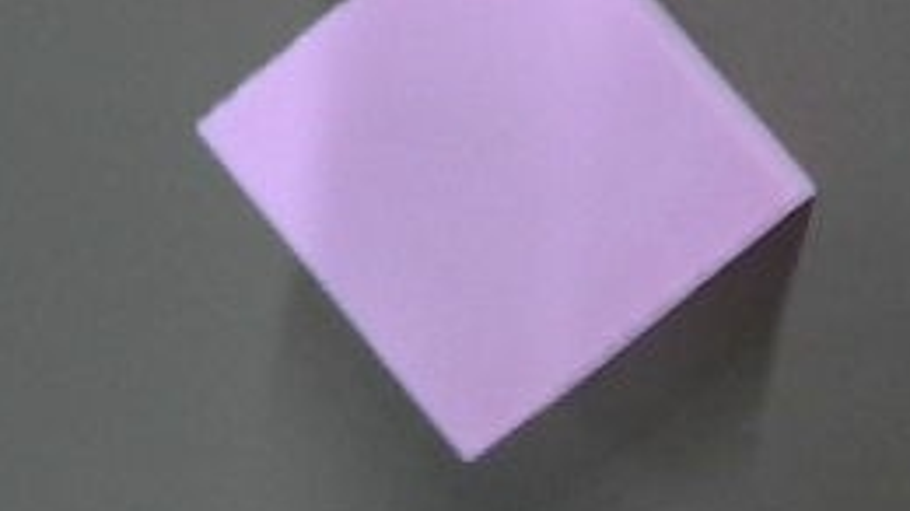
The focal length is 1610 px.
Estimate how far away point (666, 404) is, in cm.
29.7
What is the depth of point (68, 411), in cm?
31.1
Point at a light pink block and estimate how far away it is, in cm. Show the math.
Location: (495, 148)
Opposite edges: (334, 295), (669, 21)
Size in pixels = sqrt((669 - 334)**2 + (295 - 21)**2) = 433 px
True size ~ 6.4 cm
Depth = focal length * true size / size in pixels = 1610 * 6.4 / 433 = 23.8 cm
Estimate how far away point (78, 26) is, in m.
0.31
